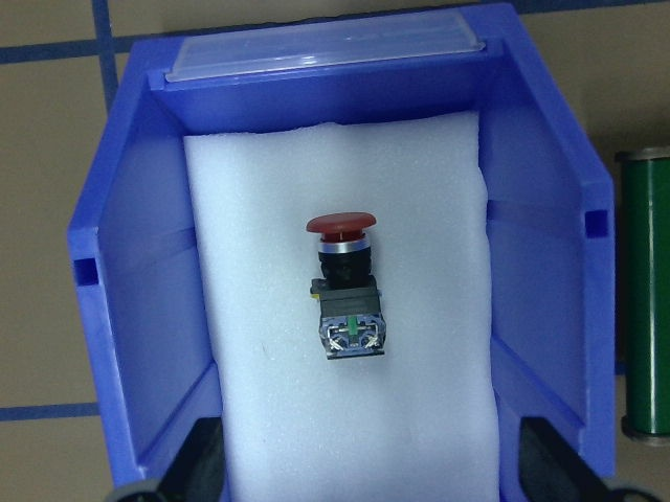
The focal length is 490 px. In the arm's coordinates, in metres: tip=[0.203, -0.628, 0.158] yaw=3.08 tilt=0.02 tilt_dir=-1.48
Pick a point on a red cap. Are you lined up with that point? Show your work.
Red cap: at (340, 227)
Where the gripper would land: (362, 339)
Error right in the picture ≈ -0.010 m
Error up in the picture ≈ 0.062 m
Picture right, in the arm's axes = (cos(yaw), sin(yaw)) = (cos(3.08), sin(3.08)) = (-0.998, 0.062)
Picture up, in the arm's axes = (-sin(yaw), cos(yaw)) = (-0.062, -0.998)
Move = error right × picture right + error up × picture up = -0.010 × (-0.998, 0.062) + 0.062 × (-0.062, -0.998) = (0.006, -0.062) m
Target = tip + move = (0.203, -0.628) + (0.006, -0.062) = (0.209, -0.690) m
Distance to move = √(0.006² + (-0.062)²) = 0.062 m
Lined up (within 0.02 m)? 0.062 ≥ 0.02, so no
